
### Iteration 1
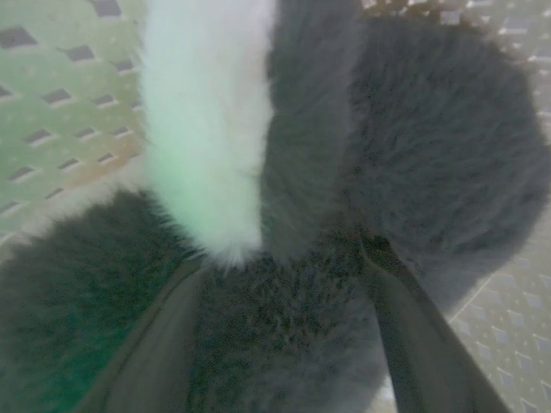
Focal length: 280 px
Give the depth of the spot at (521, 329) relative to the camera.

About 4.9 inches.


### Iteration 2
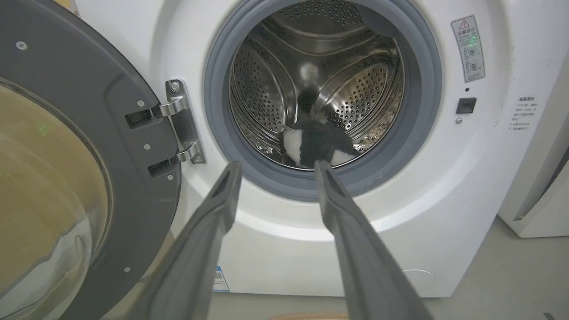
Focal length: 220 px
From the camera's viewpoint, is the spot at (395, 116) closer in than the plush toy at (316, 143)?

Yes.


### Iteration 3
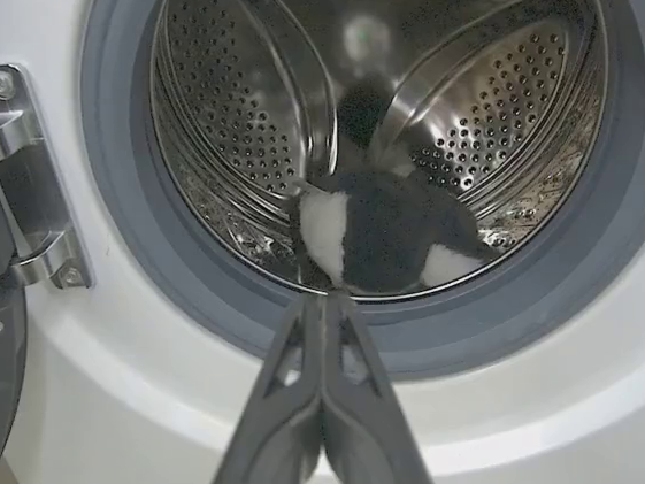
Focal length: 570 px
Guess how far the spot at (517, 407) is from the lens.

About 16.0 inches.

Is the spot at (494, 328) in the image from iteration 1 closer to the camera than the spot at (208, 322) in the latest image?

Yes.

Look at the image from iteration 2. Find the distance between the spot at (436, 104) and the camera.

About 11.6 inches.

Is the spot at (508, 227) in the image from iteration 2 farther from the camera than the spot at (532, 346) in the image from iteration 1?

Yes.

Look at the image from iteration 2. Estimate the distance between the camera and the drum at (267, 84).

About 15.2 inches.

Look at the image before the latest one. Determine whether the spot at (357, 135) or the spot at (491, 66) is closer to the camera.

The spot at (491, 66).

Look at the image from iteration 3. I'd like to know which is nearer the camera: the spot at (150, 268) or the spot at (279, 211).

The spot at (150, 268).

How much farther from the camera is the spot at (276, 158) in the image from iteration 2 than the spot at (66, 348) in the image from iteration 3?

3.1 inches.

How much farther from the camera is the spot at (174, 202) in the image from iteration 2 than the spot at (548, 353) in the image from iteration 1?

8.9 inches.

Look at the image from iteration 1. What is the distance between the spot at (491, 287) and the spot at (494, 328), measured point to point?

About 0.9 inches.

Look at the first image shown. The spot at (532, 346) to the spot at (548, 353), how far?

About 0.3 inches.

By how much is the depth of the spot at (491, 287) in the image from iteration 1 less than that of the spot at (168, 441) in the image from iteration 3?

10.7 inches.

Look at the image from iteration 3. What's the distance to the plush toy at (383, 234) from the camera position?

About 17.5 inches.

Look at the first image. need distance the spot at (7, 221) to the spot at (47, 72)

About 2.3 inches.

